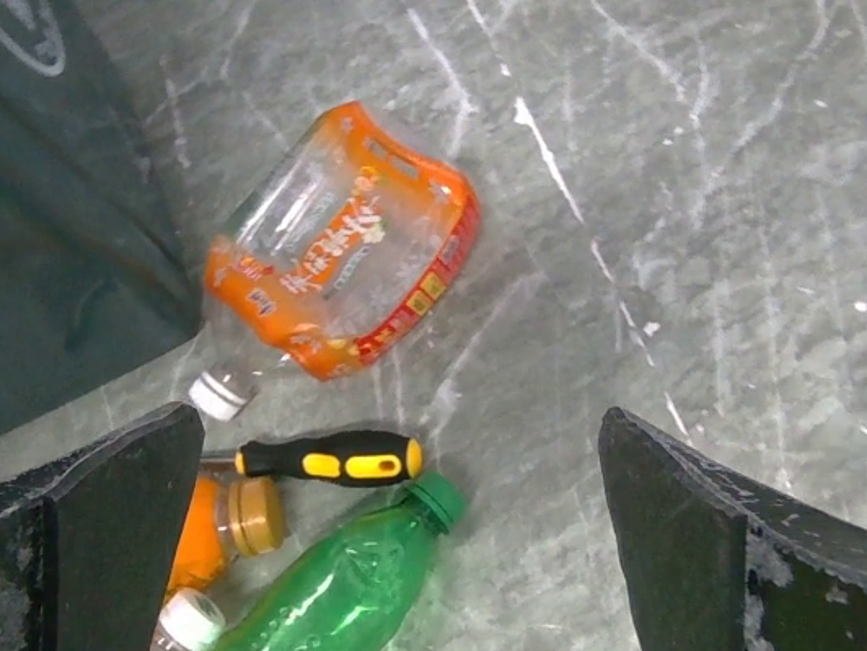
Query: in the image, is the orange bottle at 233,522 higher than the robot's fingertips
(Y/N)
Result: N
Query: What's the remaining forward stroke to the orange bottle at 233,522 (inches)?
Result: 2.8 in
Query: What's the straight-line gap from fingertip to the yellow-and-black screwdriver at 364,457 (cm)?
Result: 22.6 cm
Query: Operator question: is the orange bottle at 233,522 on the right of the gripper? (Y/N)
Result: N
